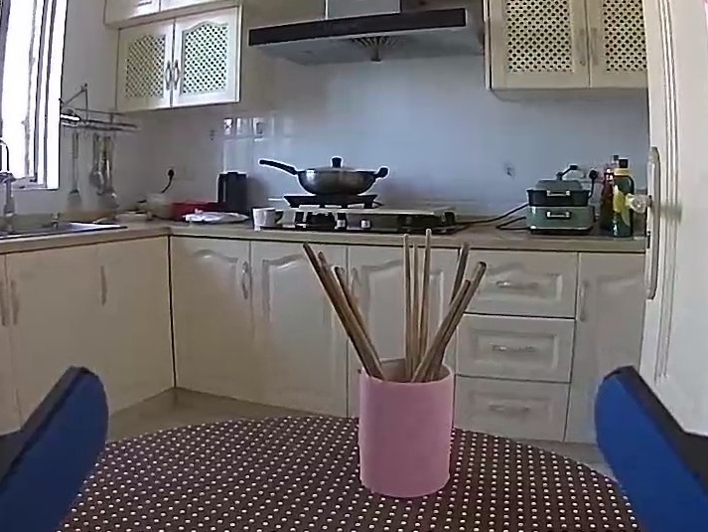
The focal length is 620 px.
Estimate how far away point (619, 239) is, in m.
1.846
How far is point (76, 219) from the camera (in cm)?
262.8
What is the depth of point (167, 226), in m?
2.431
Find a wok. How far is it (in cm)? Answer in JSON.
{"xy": [332, 183], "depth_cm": 241.8}
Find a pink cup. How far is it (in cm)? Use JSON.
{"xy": [403, 421], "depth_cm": 47.7}
